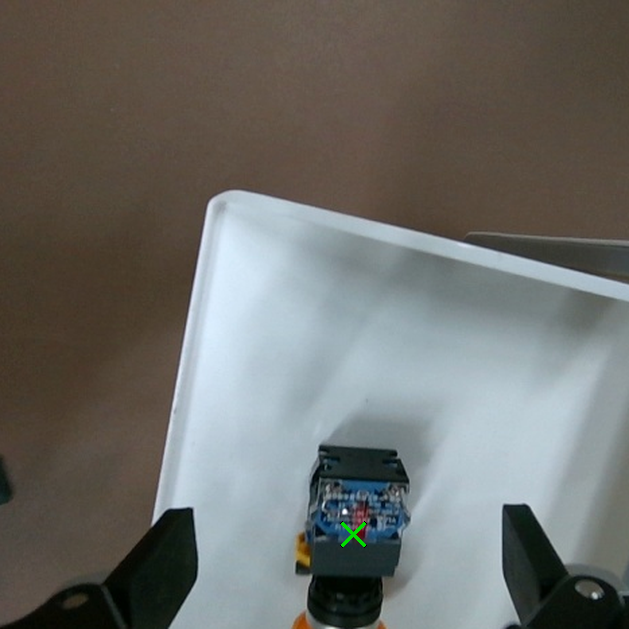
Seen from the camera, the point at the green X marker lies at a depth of 20 cm.
